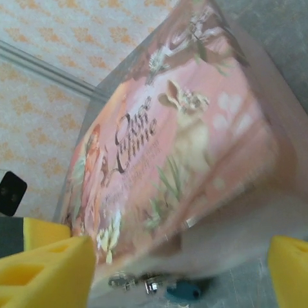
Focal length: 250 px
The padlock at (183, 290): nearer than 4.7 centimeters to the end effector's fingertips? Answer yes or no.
No
